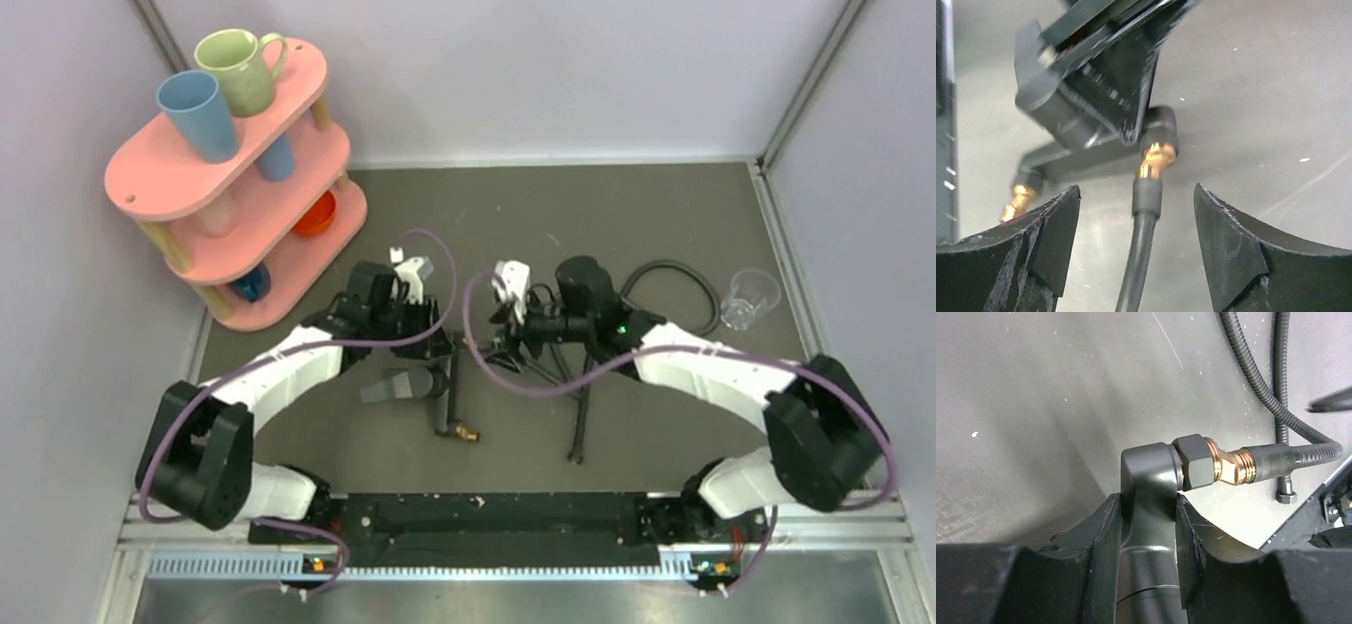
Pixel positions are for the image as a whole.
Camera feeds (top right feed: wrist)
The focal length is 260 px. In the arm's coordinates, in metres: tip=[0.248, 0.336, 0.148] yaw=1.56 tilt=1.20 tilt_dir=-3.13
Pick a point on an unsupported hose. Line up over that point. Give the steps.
Unsupported hose: pixel (1140, 247)
Where the gripper would land: (1139, 198)
Gap right in the image ≈ 0.002 m
Gap up in the image ≈ -0.031 m
Image right, in the arm's axes = (cos(yaw), sin(yaw)) = (cos(1.56), sin(1.56)) = (0.011, 1.000)
Image up, in the arm's axes = (-sin(yaw), cos(yaw)) = (-1.000, 0.011)
Move = gap right × image right + gap up × image up = 0.002 × (0.011, 1.000) + (-0.031) × (-1.000, 0.011) = (0.031, 0.002) m
Target = tip + move = (0.248, 0.336) + (0.031, 0.002) = (0.279, 0.338) m
Length of the move = √(0.031² + 0.002²) = 0.031 m
Lined up before the move (within 0.02 m)? 0.031 ≥ 0.02, so no
